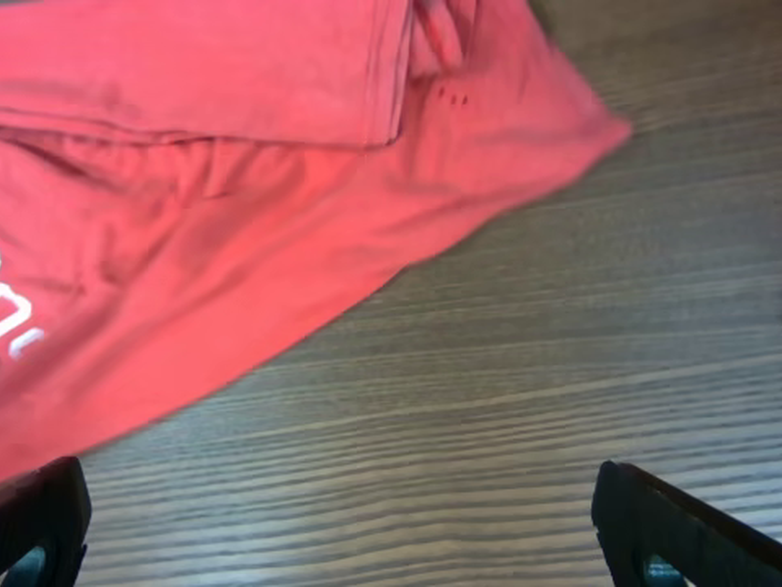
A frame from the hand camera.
Where would the red cloth at (98, 247) land, bottom or top, once the image is given a quarter-turn counterclockwise?

Bottom.

Compared with the left side of the image, does the right side show more or less of the red cloth at (98, 247)?

Less.

